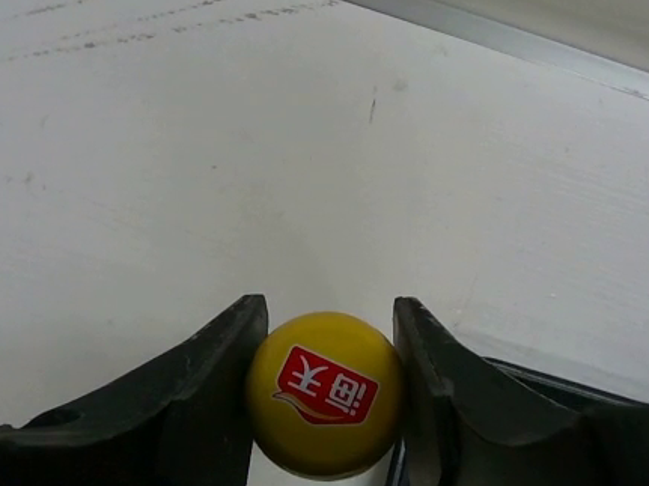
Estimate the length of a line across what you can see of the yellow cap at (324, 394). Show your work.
Physical span ≈ 3.2 cm
Edge pixels: (324, 313), (324, 477)
Apparent span = 477 - 313 = 164 px
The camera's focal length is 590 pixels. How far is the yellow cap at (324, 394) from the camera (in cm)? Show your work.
Depth = focal length · physical span / apparent span = 590 · 3.2 / 164 = 11.5 cm
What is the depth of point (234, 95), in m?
0.346
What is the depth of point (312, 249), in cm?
32.2
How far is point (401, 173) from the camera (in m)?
0.336
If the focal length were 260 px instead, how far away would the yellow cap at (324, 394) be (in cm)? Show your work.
Depth = focal length · physical span / apparent span = 260 · 3.2 / 164 = 5.1 cm
